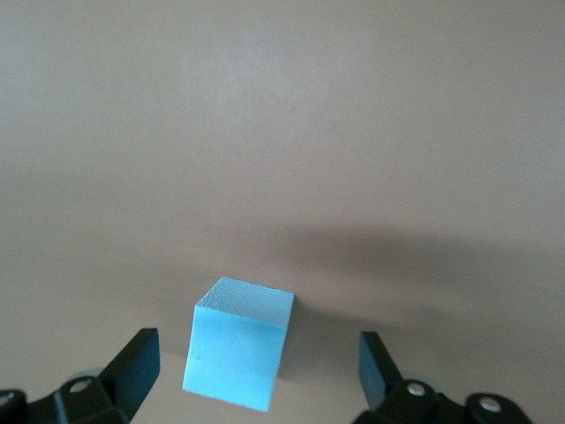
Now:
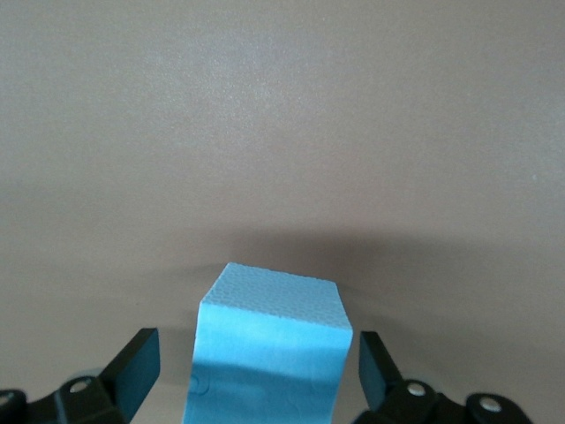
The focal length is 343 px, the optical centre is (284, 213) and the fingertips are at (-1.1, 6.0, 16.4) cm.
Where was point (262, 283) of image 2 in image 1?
[240, 293]
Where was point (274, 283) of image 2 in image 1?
[249, 293]
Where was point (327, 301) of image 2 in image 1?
[279, 307]
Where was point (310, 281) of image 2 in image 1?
[274, 292]
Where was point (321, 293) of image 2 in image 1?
[279, 301]
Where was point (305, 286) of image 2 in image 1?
[269, 296]
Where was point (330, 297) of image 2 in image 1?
[283, 304]
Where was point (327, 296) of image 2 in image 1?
[282, 303]
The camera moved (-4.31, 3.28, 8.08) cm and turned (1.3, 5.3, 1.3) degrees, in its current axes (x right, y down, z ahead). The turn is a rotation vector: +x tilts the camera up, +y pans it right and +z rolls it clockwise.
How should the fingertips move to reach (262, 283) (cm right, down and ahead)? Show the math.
Same point in image 1: (240, 293)
Lens distortion: small
Corrected for the turn = (240, 293) rotated by (-1.3, -5.3, -1.3) degrees = (209, 304)
Disparity in x = 209 − 262 = -53 px
Pixels from centre = 209 − 284 = -75 px
Depth = (focal length × move right − pixels from centre × move ahead) ÷ disparity = (343 × (-4.31) − (-75) × 8.08) ÷ (-53) = (-1478.33 − (-606)) ÷ (-53) = -872.33 ÷ (-53) = 16.5 cm
Right of the camera = (x − centre x) × depth ÷ focal length = (262 − 284) × 16.5 ÷ 343 = -1.1 cm
Down from the camera = (y − centre y) × depth ÷ focal length = (283 − 213) × 16.5 ÷ 343 = 3.4 cm
Offset = (right, down, depth) − fingertips = (-1.1, 3.4, 16.5) − (-1.1, 6.0, 16.4) = (0.0, -2.6, 0.1) cm
Between the fingers? no
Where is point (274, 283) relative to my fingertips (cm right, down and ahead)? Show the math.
Same point in image 1: (249, 293)
Lens distortion: small
Corrected for the turn = (249, 293) rotated by (-1.3, -5.3, -1.3) degrees = (218, 304)
Disparity in x = 218 − 274 = -56 px
Pixels from centre = 218 − 284 = -66 px
Depth = (focal length × move right − pixels from centre × move ahead) ÷ disparity = (343 × (-4.31) − (-66) × 8.08) ÷ (-56) = (-1478.33 − (-533.28)) ÷ (-56) = -945.05 ÷ (-56) = 16.9 cm
Right of the camera = (x − centre x) × depth ÷ focal length = (274 − 284) × 16.9 ÷ 343 = -0.5 cm
Down from the camera = (y − centre y) × depth ÷ focal length = (283 − 213) × 16.9 ÷ 343 = 3.4 cm
Offset = (right, down, depth) − fingertips = (-0.5, 3.4, 16.9) − (-1.1, 6.0, 16.4) = (0.6, -2.6, 0.5) cm
Between the fingers? no
